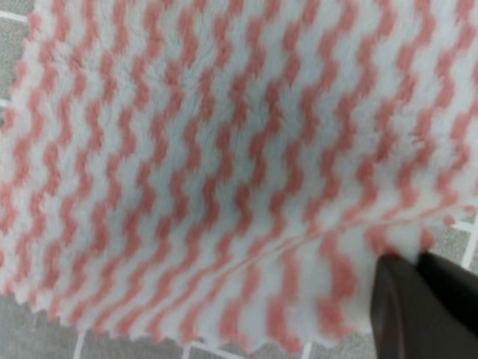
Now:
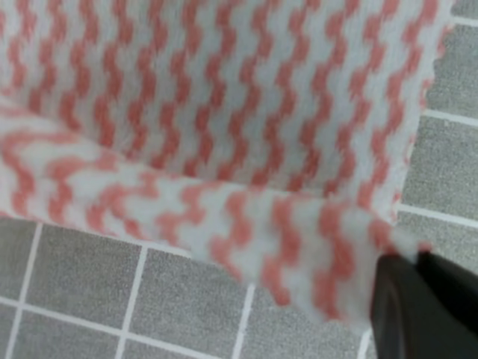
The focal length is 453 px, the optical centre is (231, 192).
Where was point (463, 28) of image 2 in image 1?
out of view
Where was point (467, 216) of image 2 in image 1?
out of view
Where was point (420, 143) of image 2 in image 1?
out of view
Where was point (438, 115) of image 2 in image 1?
out of view
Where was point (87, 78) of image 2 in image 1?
out of view
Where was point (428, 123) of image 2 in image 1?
out of view
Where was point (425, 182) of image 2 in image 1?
out of view
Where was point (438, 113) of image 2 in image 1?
out of view
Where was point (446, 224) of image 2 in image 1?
out of view
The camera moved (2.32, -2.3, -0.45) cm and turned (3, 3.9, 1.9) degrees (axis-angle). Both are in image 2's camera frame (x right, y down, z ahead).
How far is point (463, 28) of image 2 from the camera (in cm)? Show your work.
Match in image 1: out of view, so can't triangulate
Estimated depth ≈ 18.4 cm
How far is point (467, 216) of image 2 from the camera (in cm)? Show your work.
Match in image 1: out of view, so can't triangulate
Estimated depth ≈ 18.3 cm
